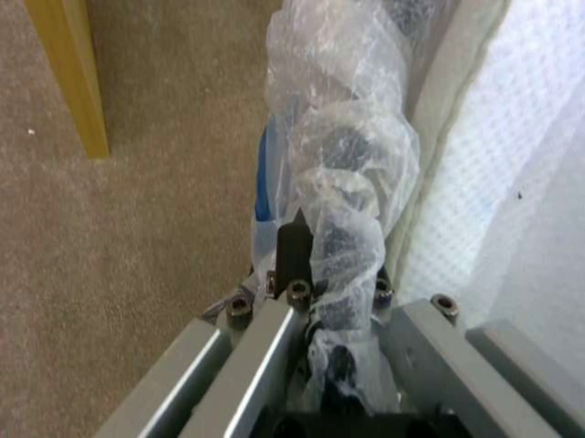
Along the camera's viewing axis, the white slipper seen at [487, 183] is 0.112 m out.
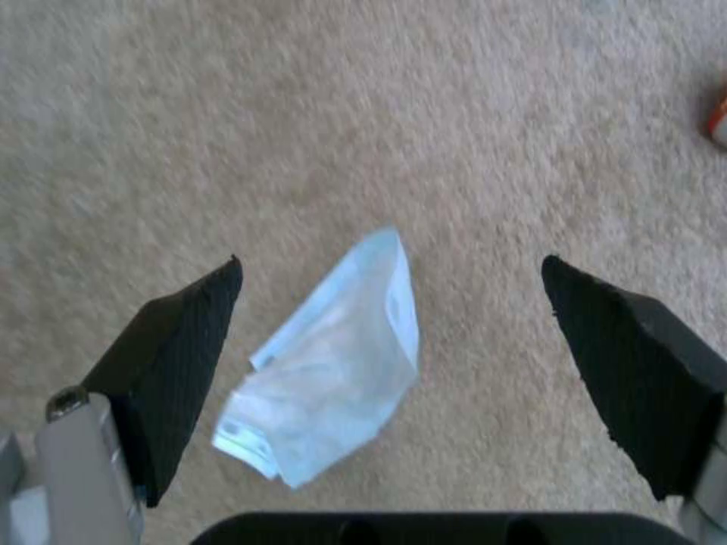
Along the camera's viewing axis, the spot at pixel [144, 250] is 0.215 m out.
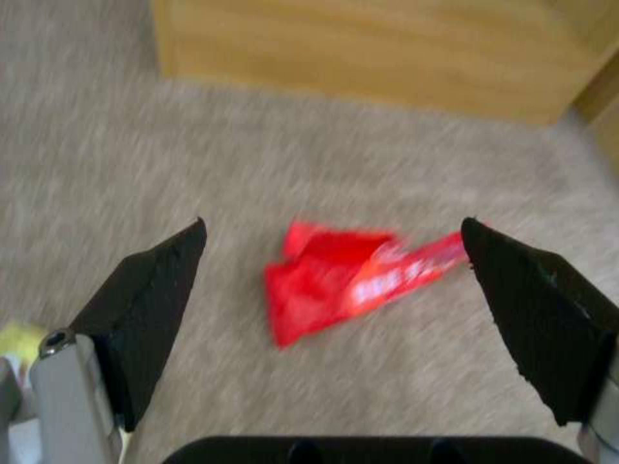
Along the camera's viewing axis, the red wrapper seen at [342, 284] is 0.242 m out.
